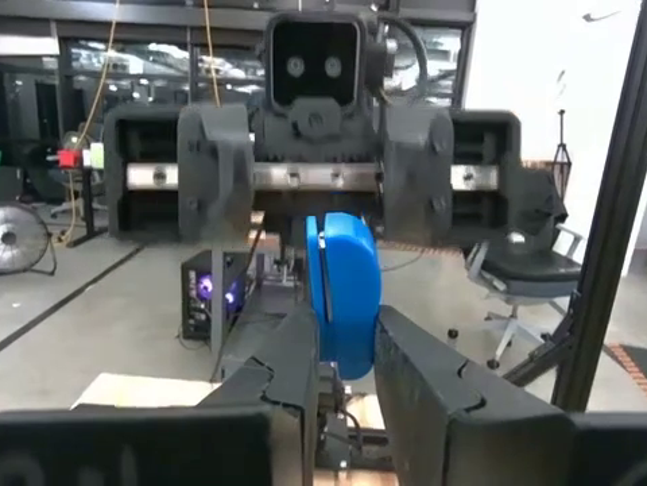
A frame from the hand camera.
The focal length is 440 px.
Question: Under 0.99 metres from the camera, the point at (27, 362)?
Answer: no

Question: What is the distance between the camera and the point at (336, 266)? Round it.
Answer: 0.1 metres

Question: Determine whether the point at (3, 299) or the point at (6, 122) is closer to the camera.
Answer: the point at (3, 299)

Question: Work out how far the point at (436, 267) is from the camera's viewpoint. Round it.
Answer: 4.2 metres

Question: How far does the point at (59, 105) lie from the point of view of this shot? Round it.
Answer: 4.8 metres

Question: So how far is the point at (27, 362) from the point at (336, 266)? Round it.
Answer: 2.7 metres

